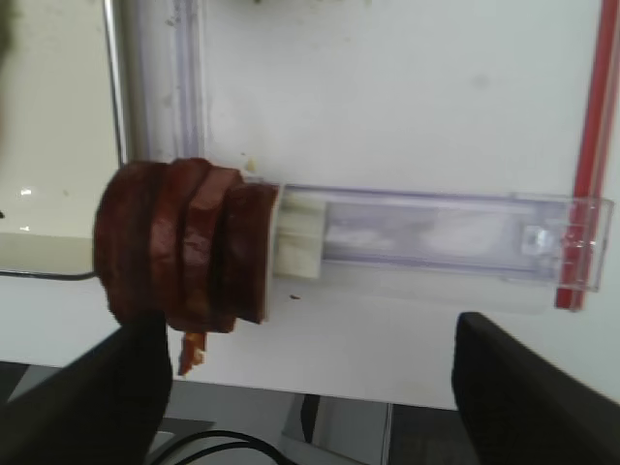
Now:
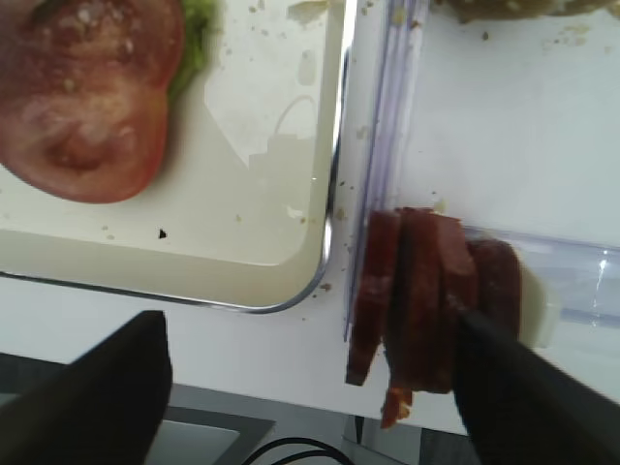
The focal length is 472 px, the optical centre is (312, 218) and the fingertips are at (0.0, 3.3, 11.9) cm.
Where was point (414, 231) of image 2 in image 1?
[165, 174]
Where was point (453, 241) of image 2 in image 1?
[213, 185]
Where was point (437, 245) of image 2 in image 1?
[184, 186]
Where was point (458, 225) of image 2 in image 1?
[233, 173]
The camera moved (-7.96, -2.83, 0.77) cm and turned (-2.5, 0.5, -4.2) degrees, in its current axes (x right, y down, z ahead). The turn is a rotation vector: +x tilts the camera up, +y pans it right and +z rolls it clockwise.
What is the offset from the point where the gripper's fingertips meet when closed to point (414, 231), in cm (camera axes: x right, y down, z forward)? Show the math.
Match in image 1: (165, 174)
Lens distortion: small
With the camera's turn undone = (165, 174) rotated by (2.5, -0.5, 4.2) degrees = (164, 142)
Disparity in x = 164 - 414 = -250 px
Pixels from centre = 164 - 312 = -148 px
Depth = (focal length * move right - pixels from centre * move ahead) / disparity = (472 * (-7.96) - (-148) * 0.77) / (-250) = (-3757.12 - (-113.96)) / (-250) = -3643.16 / (-250) = 14.6 cm
Right of the camera = (x - centre x) * depth / focal length = (414 - 312) * 14.6 / 472 = 3.2 cm
Down from the camera = (y - centre y) * depth / focal length = (231 - 218) * 14.6 / 472 = 0.4 cm
From the fingertips = (right, down, depth) - fingertips = (3.2, 0.4, 14.6) - (0.0, 3.3, 11.9) = (3.2, -2.9, 2.7) cm
Between the fingers? no
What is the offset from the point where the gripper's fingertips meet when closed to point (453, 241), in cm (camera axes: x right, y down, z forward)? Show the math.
Match in image 1: (213, 185)
Lens distortion: small
With the camera's turn undone = (213, 185) rotated by (2.5, -0.5, 4.2) degrees = (212, 157)
Disparity in x = 212 - 453 = -241 px
Pixels from centre = 212 - 312 = -100 px
Depth = (focal length * move right - pixels from centre * move ahead) / disparity = (472 * (-7.96) - (-100) * 0.77) / (-241) = (-3757.12 - (-77)) / (-241) = -3680.12 / (-241) = 15.3 cm
Right of the camera = (x - centre x) * depth / focal length = (453 - 312) * 15.3 / 472 = 4.6 cm
Down from the camera = (y - centre y) * depth / focal length = (241 - 218) * 15.3 / 472 = 0.7 cm
From the fingertips = (right, down, depth) - fingertips = (4.6, 0.7, 15.3) - (0.0, 3.3, 11.9) = (4.6, -2.6, 3.4) cm
Between the fingers? no
